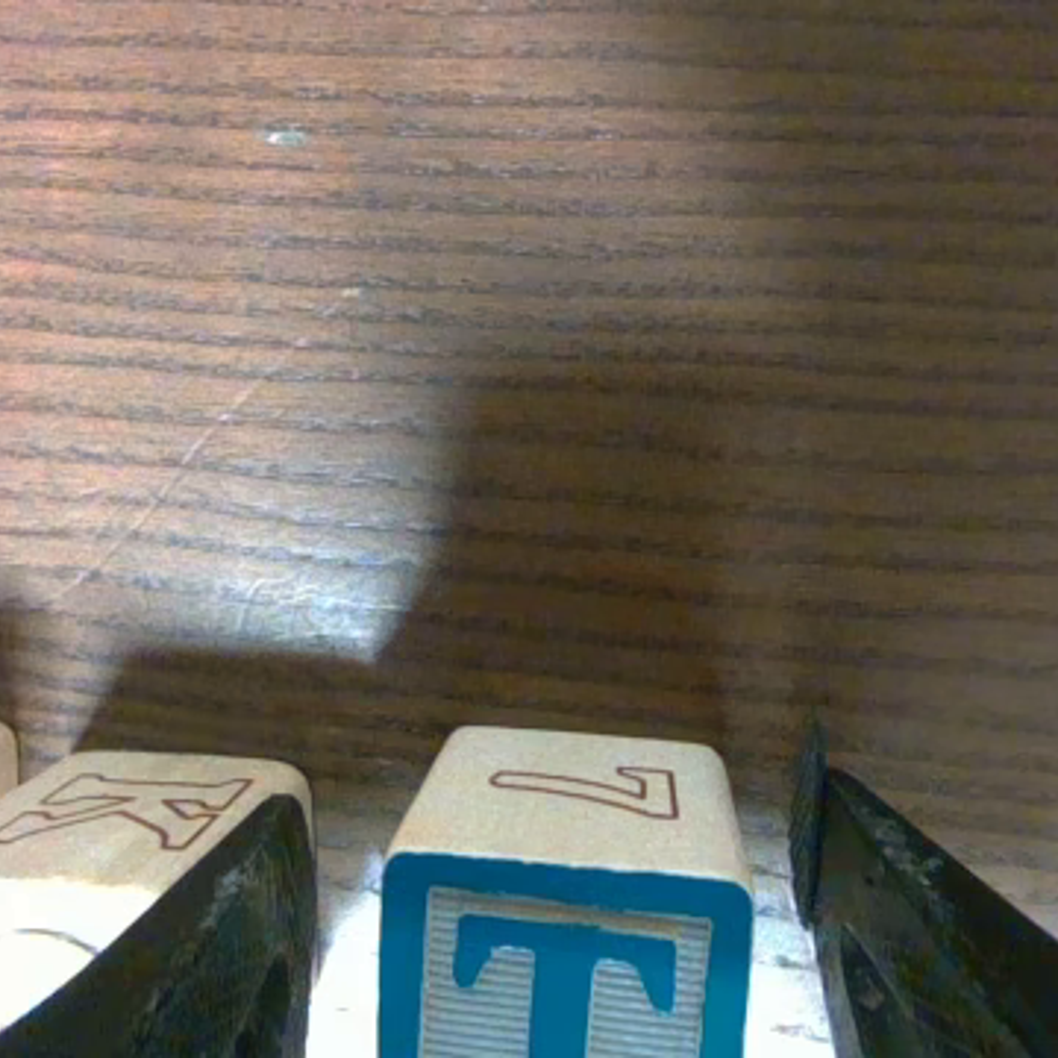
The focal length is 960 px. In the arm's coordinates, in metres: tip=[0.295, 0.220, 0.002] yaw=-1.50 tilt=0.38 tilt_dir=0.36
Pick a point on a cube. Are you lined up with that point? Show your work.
Cube: at (568, 906)
Spot straight below the gripper: (536, 875)
Error right in the picture ≈ 0.004 m
Error up in the picture ≈ 0.007 m (measured in the arm's xy plane; from this camera angle, the point appears below the landing spot)
Picture right, in the arm's axes = (cos(yaw), sin(yaw)) = (cos(-1.50), sin(-1.50)) = (0.071, -0.997)
Picture up, in the arm's axes = (-sin(yaw), cos(yaw)) = (0.997, 0.071)
Move = error right × picture right + error up × picture up = 0.004 × (0.071, -0.997) + 0.007 × (0.997, 0.071) = (0.007, -0.003) m
Target = tip + move = (0.295, 0.220) + (0.007, -0.003) = (0.302, 0.217) m
Length of the move = √(0.007² + (-0.003)²) = 0.008 m
Lined up (within 0.02 m)? 0.008 < 0.02, so yes
